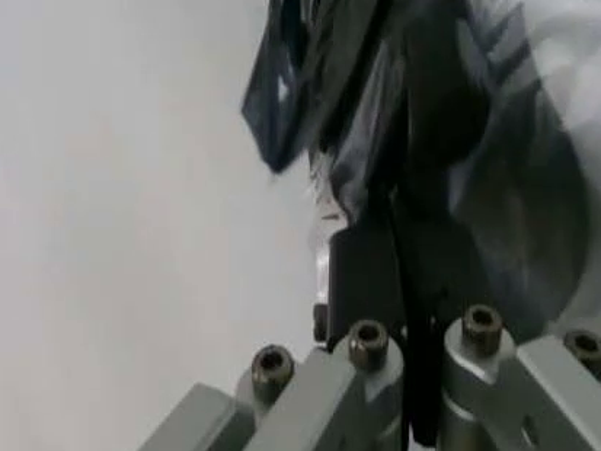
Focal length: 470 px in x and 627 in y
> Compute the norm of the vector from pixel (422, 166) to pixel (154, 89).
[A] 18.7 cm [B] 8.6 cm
A
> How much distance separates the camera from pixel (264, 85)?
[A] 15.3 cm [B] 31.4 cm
A
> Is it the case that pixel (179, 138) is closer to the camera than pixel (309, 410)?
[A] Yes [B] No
B
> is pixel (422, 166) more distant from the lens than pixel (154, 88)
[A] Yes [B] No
B
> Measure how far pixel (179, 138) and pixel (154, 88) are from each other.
2.5 cm
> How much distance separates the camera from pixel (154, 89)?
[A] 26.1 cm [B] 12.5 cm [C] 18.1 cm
A
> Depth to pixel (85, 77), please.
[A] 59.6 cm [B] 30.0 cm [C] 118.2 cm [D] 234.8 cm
B
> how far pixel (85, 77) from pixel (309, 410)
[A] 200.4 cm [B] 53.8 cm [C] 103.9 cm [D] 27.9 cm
D
